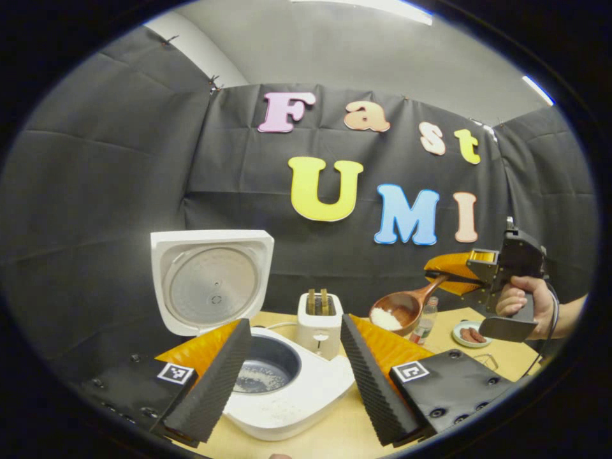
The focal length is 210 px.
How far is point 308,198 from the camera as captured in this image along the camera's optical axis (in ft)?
3.068

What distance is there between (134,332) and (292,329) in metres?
0.702

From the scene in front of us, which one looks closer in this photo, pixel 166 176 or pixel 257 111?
pixel 166 176

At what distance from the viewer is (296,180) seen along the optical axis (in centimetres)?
93.1

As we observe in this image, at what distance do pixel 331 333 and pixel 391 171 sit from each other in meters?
0.881

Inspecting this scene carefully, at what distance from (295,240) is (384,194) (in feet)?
1.655

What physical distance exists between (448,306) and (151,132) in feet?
5.843

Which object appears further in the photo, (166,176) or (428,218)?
(428,218)

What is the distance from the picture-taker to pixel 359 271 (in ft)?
3.136

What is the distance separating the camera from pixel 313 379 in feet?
0.914

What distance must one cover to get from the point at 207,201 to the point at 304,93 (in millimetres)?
887

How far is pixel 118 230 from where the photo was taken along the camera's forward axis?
0.527 metres

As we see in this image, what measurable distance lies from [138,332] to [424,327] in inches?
44.20

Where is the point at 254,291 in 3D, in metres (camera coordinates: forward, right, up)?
(0.442, -0.120, -0.162)

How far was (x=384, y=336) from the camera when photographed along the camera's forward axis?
0.105 meters

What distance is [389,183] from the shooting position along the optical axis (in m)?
0.941

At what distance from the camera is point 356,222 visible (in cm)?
94.8

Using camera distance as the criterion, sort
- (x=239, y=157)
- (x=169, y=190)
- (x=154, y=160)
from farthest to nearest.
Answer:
1. (x=239, y=157)
2. (x=169, y=190)
3. (x=154, y=160)

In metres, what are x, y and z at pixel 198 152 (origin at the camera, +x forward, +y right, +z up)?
(0.917, -0.571, 0.478)

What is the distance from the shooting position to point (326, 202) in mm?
947

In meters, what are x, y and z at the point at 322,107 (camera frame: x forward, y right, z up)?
(0.942, 0.106, 0.771)

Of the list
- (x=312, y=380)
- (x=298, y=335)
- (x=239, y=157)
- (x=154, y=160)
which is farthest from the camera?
(x=239, y=157)
